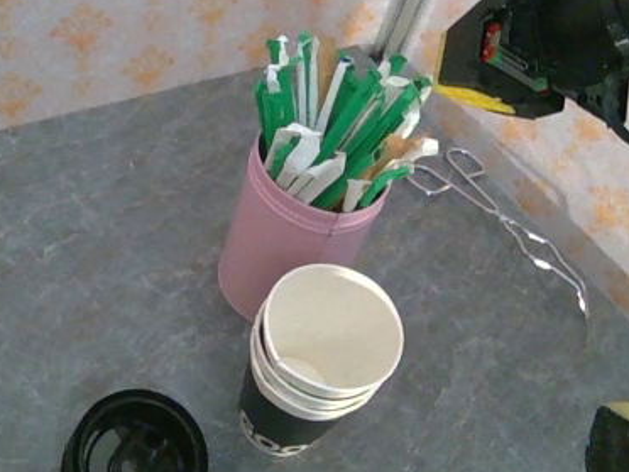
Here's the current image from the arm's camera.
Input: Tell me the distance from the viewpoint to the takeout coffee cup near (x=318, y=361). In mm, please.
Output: 407 millimetres.
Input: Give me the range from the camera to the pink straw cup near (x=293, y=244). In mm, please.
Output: 475 millimetres.
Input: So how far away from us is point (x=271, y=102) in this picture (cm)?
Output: 44.6 centimetres.
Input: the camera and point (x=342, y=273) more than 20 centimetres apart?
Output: Yep.
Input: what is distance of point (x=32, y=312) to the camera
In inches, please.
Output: 20.1 inches.
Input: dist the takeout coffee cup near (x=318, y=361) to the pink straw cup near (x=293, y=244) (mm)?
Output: 99 millimetres.
